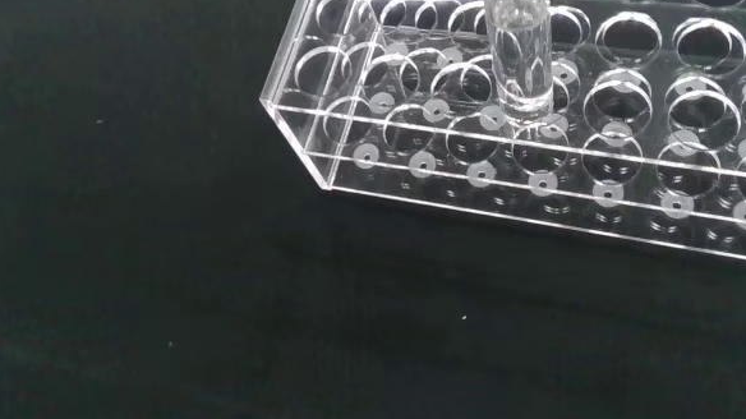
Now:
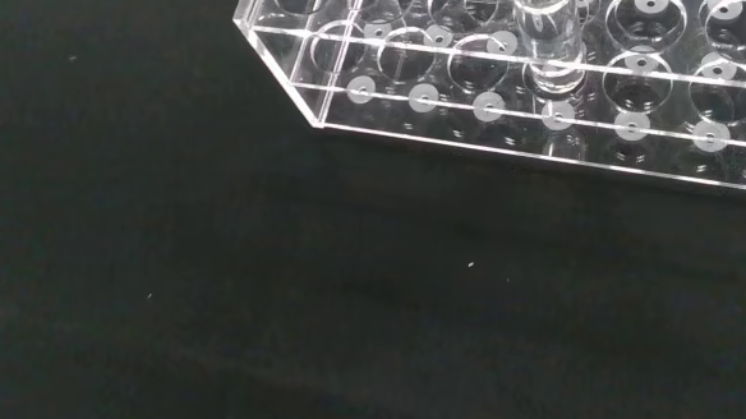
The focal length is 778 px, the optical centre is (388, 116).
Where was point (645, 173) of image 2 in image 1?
[620, 236]
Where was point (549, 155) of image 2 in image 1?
[535, 218]
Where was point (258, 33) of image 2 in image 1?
[280, 111]
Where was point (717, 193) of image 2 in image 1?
[683, 255]
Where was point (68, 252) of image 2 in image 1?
[94, 302]
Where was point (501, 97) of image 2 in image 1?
[492, 165]
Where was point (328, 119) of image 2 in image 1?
[335, 182]
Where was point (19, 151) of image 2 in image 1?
[50, 208]
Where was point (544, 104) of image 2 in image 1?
[531, 174]
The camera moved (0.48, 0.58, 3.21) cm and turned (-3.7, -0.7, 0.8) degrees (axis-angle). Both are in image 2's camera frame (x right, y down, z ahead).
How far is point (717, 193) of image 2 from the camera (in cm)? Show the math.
Match in image 1: (683, 255)
Lens distortion: small
Without the rotation = (683, 255) rotated by (3.7, 0.7, -0.8) degrees = (693, 200)
Parallax in x = 693 - 717 = -24 px
Pixels from centre = 693 - 388 = 305 px
Depth = (focal length * move right - pixels from centre * move ahead) / parallax = (778 * 0.48 - 305 * 3.21) / (-24) = (373.44 - 979.05) / (-24) = -605.61 / (-24) = 25.2 cm
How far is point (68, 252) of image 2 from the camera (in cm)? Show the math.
Match in image 1: (94, 302)
Lens distortion: small
Without the rotation = (94, 302) rotated by (3.7, 0.7, -0.8) degrees = (111, 253)
Parallax in x = 111 - 68 = 43 px
Pixels from centre = 111 - 388 = -277 px
Depth = (focal length * move right - pixels from centre * move ahead) / parallax = (778 * 0.48 - (-277) * 3.21) / 43 = (373.44 - (-889.17)) / 43 = 1262.61 / 43 = 29.4 cm
